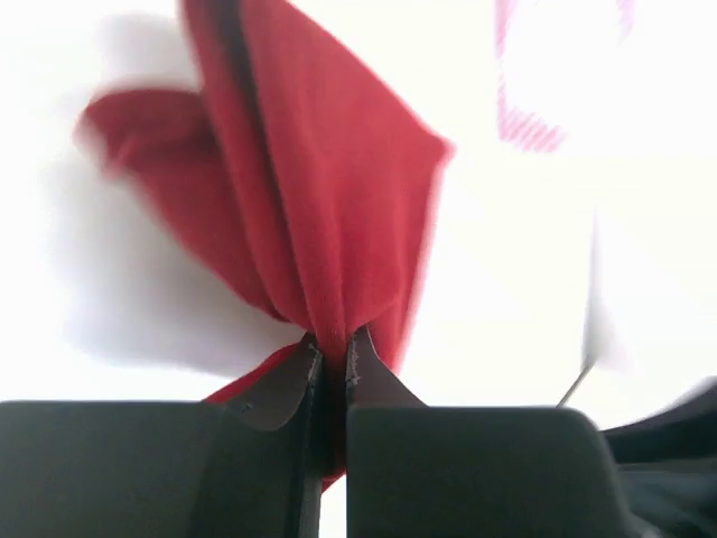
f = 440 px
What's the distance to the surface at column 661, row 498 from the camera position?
28.2 cm

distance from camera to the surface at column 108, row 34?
20.4 cm

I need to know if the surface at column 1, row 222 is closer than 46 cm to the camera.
yes

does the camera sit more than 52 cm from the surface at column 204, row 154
no

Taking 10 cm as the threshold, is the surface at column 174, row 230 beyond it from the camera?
yes

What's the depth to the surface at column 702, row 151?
52.6 cm

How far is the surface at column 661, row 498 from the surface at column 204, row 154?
34.6 cm

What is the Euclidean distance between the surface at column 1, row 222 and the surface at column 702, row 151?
67.5 cm

